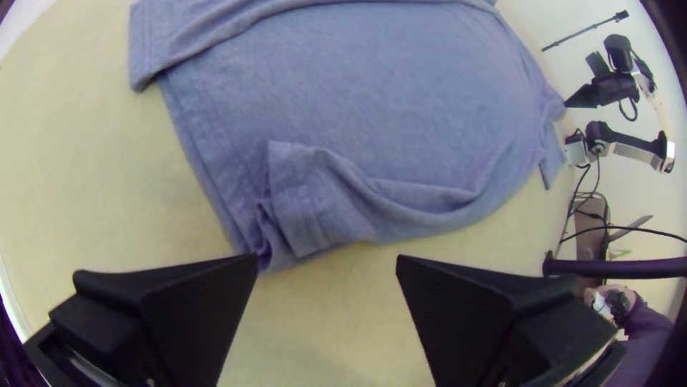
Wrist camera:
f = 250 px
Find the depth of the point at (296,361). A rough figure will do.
Looks like 15 centimetres.

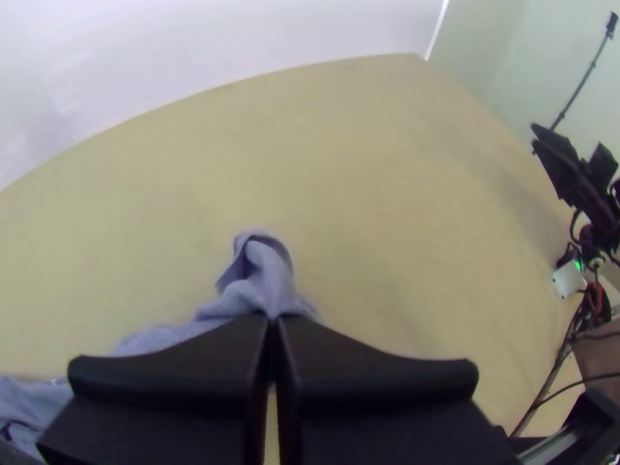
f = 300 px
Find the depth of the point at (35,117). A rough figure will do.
Looks like 37 centimetres.

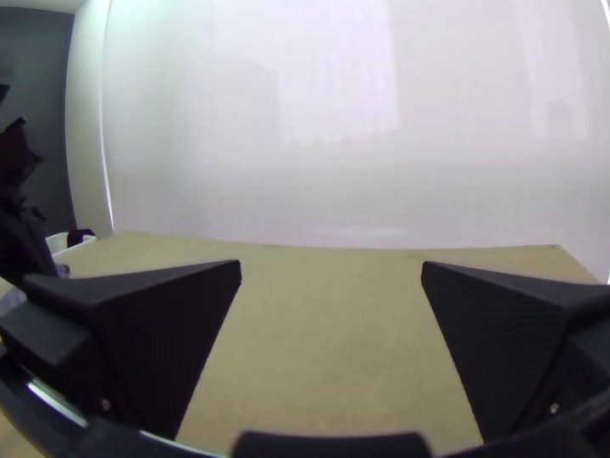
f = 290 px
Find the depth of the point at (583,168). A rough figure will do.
Looks like 44 centimetres.

